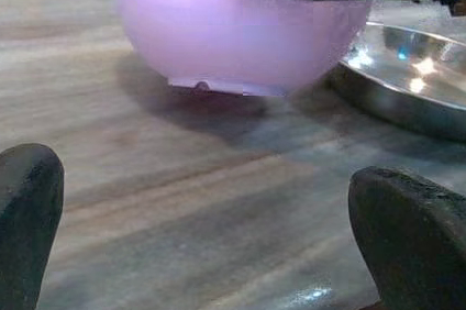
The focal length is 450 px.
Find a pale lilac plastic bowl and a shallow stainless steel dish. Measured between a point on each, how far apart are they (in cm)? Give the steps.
Pale lilac plastic bowl: pixel (214, 33), depth: about 19.2 cm
Shallow stainless steel dish: pixel (434, 85), depth: about 33.9 cm
Offset across the image: about 18.2 cm
Depth offset = 33.9 - 19.2 = 14.7 cm
Distance = sqrt(offset across the image^2 + depth offset^2) = sqrt(18.2^2 + 14.7^2) = 23.4 cm
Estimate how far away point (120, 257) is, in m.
0.163
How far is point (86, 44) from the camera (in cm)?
33.0
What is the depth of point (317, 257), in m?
0.178
